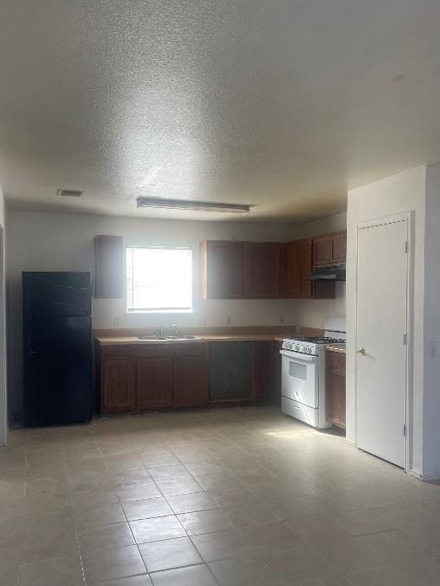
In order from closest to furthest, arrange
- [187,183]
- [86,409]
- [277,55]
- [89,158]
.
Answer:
[277,55], [89,158], [187,183], [86,409]

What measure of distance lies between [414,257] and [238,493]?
2.22m

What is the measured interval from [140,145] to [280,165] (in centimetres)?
110

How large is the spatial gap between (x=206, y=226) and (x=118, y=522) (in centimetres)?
431

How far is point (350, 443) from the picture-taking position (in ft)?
15.7

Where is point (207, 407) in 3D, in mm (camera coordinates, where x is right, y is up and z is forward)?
(-149, -1397, 6145)

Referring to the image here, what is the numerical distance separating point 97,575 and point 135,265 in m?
4.31

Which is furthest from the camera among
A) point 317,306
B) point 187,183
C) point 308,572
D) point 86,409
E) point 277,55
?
point 317,306

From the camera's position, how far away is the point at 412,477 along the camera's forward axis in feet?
12.8

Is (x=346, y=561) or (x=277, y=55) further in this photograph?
(x=346, y=561)

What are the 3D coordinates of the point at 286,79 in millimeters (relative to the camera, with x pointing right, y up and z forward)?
(297, 958, 2323)

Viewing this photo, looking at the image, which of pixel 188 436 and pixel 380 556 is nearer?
pixel 380 556

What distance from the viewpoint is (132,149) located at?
340 cm

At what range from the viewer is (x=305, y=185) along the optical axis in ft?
14.7

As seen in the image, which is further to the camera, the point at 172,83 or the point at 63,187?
the point at 63,187

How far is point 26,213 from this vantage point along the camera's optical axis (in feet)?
19.1

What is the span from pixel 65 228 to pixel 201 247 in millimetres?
1700

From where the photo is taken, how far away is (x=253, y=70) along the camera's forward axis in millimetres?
2220

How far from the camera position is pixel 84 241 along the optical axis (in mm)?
6090

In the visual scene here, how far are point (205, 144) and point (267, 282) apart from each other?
3.56 metres

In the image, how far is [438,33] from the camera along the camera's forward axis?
195 cm

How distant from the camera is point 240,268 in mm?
6575

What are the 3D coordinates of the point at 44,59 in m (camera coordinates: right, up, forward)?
(-0.73, 0.96, 2.11)
